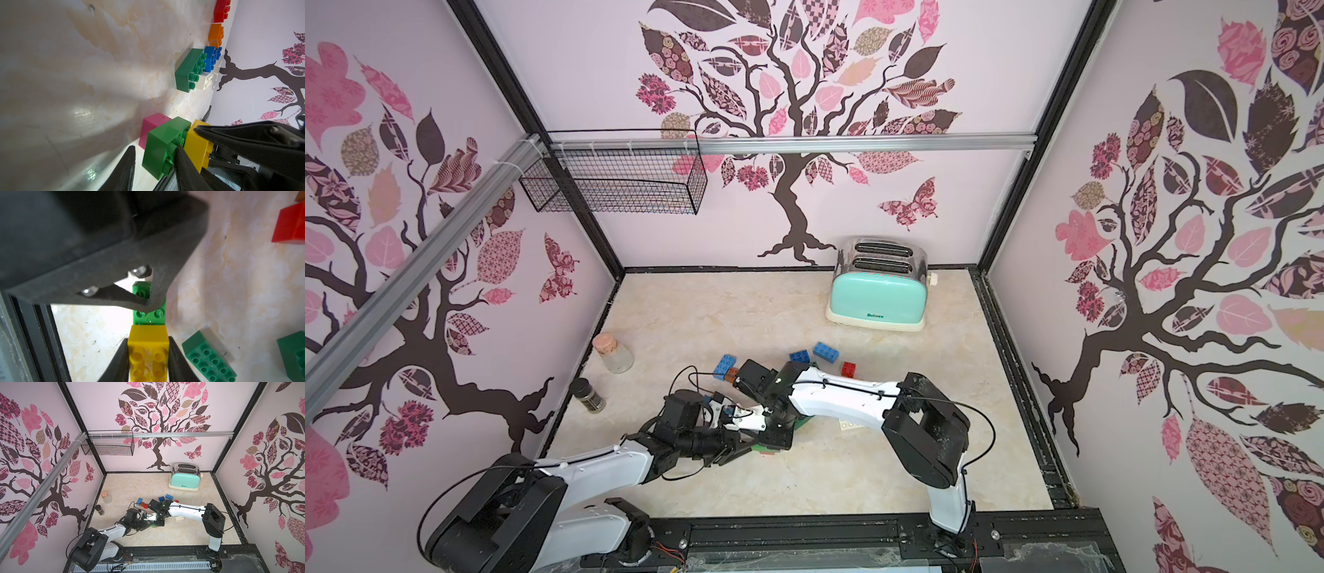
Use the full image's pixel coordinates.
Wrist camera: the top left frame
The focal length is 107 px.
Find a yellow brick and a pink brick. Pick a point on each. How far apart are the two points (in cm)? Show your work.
Yellow brick: pixel (196, 148), depth ≈ 9.7 cm
Pink brick: pixel (152, 125), depth ≈ 10.5 cm
Difference in the image plane ≈ 4.4 cm
Depth difference = 10.5 − 9.7 = 0.8 cm
Distance = √(difference in the image plane² + depth difference²) = √(4.4² + 0.8²) = 4.5 cm
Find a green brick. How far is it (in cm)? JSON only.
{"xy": [157, 148], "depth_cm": 8.3}
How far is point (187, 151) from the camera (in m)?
0.100
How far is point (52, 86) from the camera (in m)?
0.046
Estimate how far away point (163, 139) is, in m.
0.084
